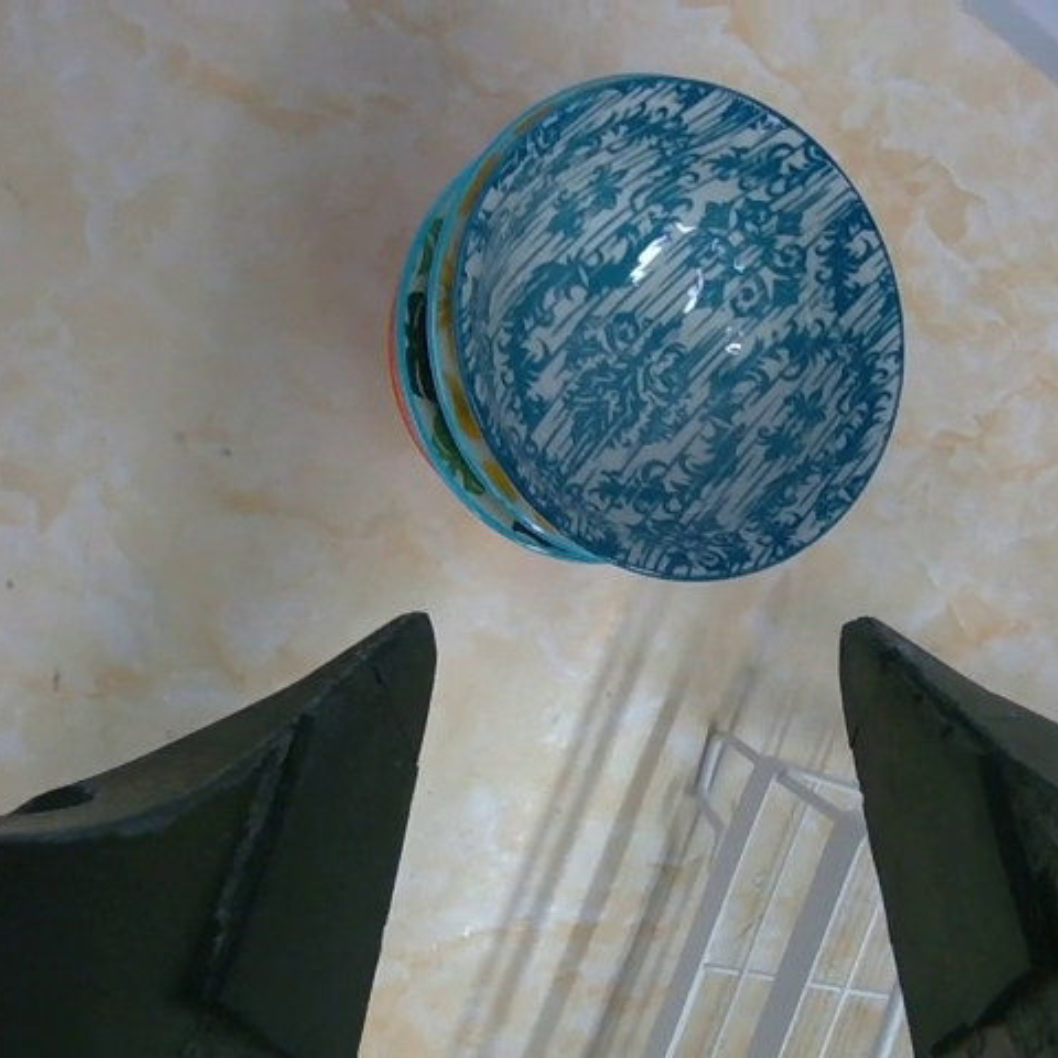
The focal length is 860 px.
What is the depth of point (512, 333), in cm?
22.6
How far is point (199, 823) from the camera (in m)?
0.07
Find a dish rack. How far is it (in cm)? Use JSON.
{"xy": [785, 968], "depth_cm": 27.4}
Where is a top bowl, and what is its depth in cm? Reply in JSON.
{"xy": [677, 307], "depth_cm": 25.0}
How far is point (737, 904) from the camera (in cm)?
38.6
